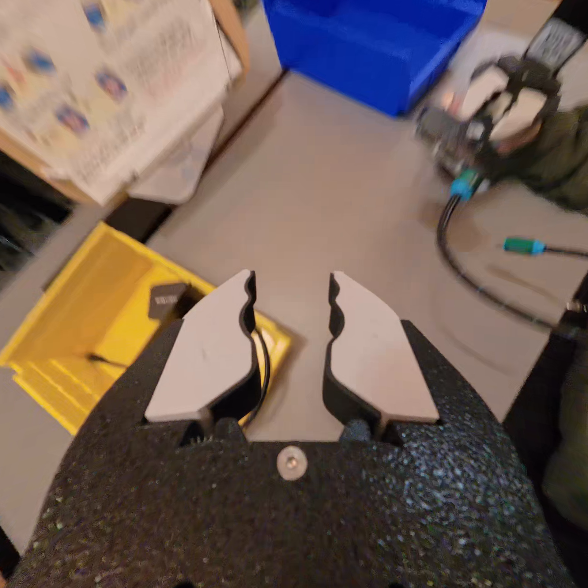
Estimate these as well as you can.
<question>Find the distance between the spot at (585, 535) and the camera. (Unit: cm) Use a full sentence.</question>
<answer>The spot at (585, 535) sits 27.4 cm from the camera.</answer>
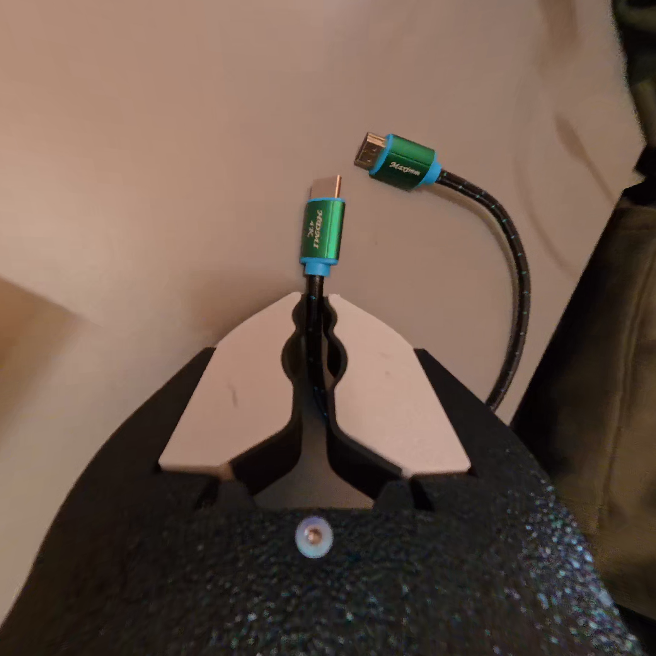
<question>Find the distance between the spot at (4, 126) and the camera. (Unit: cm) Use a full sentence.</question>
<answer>The spot at (4, 126) sits 9.2 cm from the camera.</answer>
